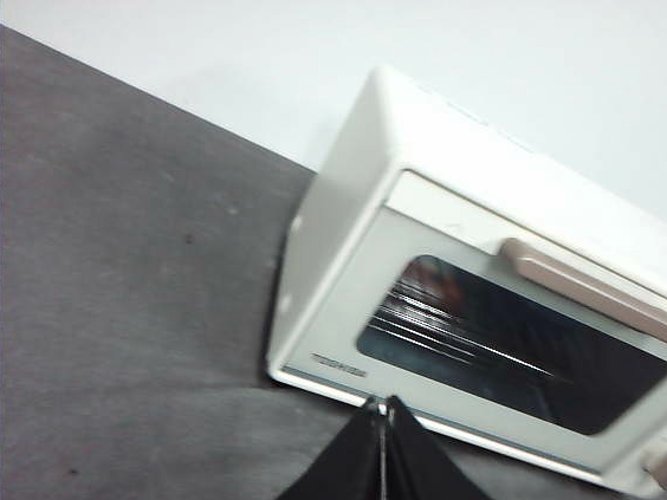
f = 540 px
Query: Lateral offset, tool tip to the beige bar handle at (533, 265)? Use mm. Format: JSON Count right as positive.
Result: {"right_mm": 80}
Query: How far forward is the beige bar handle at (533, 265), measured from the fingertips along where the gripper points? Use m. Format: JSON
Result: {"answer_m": 0.170}
